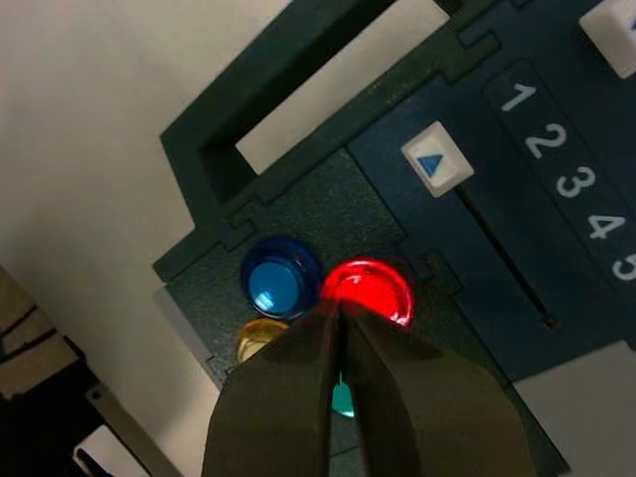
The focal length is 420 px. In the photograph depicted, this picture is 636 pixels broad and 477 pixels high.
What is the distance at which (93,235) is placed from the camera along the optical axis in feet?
0.989

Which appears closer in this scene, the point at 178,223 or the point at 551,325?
the point at 551,325

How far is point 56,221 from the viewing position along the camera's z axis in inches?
12.19

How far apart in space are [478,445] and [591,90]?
0.100 m

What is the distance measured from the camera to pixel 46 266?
325 millimetres

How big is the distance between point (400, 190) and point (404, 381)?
74 mm

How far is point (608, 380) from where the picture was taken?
134 mm

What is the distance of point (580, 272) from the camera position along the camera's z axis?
0.422 ft

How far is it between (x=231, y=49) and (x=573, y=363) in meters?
0.220

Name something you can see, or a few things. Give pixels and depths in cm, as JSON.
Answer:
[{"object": "blue button", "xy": [277, 279], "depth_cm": 15.2}]

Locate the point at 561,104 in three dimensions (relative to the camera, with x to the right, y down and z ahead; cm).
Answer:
(6.8, -3.7, 11.9)

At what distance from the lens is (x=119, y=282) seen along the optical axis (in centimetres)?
30.5

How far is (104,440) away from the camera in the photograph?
463mm

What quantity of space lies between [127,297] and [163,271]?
0.150 meters

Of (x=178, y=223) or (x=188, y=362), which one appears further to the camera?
(x=188, y=362)

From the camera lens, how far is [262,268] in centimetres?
15.3

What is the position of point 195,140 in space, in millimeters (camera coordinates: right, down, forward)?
(-46, -37, 158)
